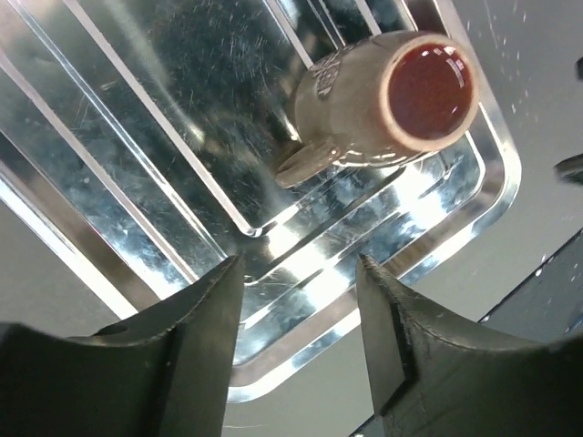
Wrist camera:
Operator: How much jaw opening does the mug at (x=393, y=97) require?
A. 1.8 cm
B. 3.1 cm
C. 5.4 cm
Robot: C.
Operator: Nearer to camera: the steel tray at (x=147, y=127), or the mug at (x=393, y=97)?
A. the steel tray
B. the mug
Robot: B.
